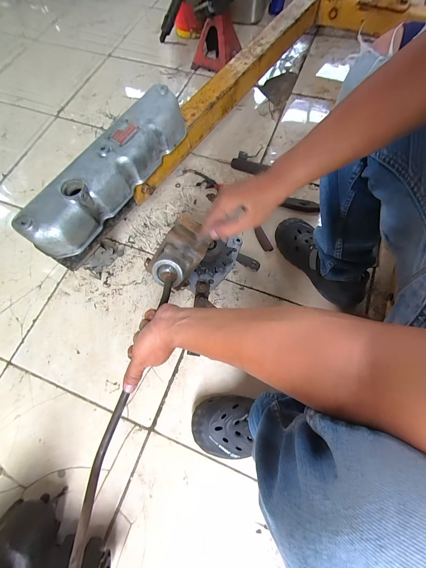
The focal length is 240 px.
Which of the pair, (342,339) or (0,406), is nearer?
(342,339)

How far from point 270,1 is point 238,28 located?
0.478ft

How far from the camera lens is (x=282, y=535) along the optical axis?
0.160m

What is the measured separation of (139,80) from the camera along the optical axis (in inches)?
37.31

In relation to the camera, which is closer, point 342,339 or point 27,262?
point 342,339

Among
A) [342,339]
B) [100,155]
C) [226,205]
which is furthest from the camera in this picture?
[100,155]

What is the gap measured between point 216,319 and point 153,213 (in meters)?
0.550

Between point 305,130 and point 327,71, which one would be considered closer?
point 305,130

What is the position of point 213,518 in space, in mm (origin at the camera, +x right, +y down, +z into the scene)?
(0, 467, 469)

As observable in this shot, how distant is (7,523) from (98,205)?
59.1cm

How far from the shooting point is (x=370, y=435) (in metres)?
0.163

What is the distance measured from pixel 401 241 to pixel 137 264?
587mm

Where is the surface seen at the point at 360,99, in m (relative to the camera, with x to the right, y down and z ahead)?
(0.153, -0.192, 0.246)

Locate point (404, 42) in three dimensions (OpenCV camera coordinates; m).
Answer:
(0.225, -0.285, 0.279)

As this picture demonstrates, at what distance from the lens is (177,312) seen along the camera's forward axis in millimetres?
321

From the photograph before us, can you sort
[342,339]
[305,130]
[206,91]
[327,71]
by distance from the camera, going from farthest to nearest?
1. [327,71]
2. [305,130]
3. [206,91]
4. [342,339]

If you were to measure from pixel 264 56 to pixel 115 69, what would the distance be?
0.608 metres

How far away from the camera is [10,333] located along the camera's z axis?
59.1 centimetres

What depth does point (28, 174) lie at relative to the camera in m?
0.771

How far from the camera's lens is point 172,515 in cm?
47.2

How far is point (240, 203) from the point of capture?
32.2 cm

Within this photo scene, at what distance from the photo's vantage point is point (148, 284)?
65.0 centimetres

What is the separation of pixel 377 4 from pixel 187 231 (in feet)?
2.920
